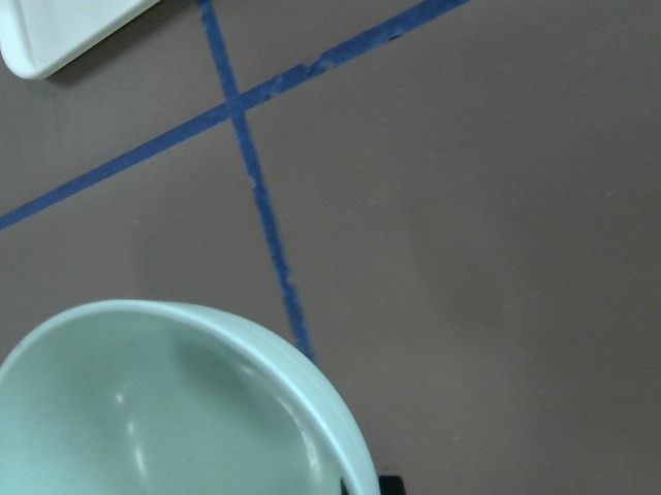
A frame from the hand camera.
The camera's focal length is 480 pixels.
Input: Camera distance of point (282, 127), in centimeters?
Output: 26.0 cm
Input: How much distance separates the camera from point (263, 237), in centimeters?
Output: 27.1 cm
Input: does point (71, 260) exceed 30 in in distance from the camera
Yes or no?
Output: No
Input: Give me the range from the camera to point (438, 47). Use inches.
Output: 8.8 in
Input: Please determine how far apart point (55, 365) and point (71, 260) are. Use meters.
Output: 0.194 m
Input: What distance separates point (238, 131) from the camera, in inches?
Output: 10.7 in
